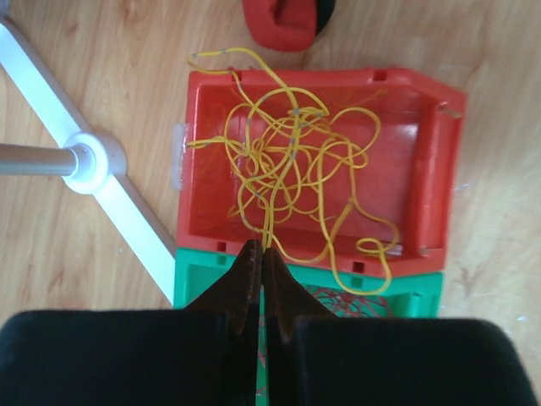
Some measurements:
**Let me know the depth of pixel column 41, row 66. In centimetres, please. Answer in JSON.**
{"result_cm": 36.2}

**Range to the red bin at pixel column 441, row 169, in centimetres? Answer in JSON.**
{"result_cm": 23.7}

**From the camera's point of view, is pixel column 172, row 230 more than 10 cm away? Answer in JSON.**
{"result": true}

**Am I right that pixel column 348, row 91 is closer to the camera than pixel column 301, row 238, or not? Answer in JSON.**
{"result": true}

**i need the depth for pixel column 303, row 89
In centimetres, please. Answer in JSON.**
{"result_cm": 22.8}

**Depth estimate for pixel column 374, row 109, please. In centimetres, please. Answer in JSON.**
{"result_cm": 26.1}

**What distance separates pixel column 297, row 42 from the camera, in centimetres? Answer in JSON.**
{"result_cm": 25.4}

